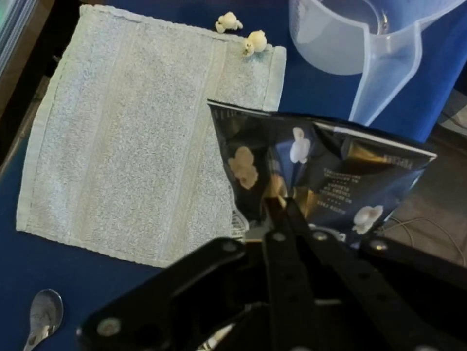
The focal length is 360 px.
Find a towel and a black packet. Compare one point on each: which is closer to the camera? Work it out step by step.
Towel: at (126, 198), depth ≈ 34.2 cm
Black packet: at (323, 161), depth ≈ 15.9 cm
Compare the depths: 15.9 < 34.2
Answer: black packet
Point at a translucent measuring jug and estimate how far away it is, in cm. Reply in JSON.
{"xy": [355, 35], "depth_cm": 24.5}
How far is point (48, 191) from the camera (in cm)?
34.2
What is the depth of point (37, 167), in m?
0.345
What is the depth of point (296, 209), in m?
0.153
